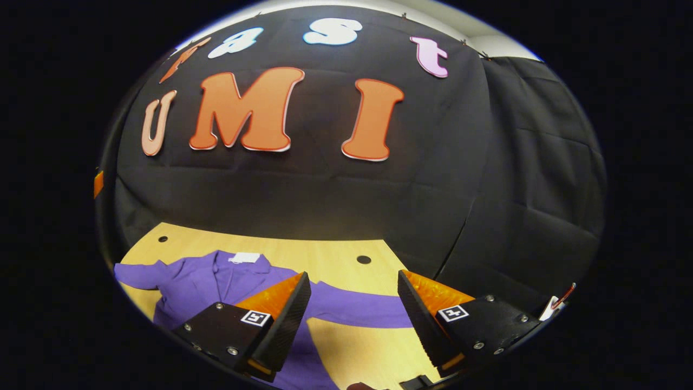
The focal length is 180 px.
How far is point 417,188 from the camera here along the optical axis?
621 millimetres

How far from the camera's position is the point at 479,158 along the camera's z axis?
0.556m

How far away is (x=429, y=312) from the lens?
0.071 metres

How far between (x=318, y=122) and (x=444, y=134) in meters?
0.441

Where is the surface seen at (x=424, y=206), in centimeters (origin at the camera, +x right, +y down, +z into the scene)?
(31.0, 2.6, 65.3)

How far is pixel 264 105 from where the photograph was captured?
376mm

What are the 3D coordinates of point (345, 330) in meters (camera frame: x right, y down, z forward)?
(-0.006, 0.314, 0.270)

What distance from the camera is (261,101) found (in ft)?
1.204

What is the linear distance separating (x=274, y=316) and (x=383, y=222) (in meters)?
0.644

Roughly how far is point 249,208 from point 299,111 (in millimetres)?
397

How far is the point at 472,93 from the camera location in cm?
43.1

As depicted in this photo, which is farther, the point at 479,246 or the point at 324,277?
the point at 479,246

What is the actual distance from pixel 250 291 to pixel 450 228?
803 mm

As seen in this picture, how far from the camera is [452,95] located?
44.3 cm

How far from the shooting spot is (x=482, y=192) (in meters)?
0.598

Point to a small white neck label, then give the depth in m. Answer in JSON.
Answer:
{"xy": [243, 258], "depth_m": 0.453}

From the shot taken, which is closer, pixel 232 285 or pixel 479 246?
pixel 232 285

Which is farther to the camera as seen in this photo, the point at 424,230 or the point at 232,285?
the point at 424,230

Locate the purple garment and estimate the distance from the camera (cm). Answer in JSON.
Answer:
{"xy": [216, 281], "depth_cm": 30.9}
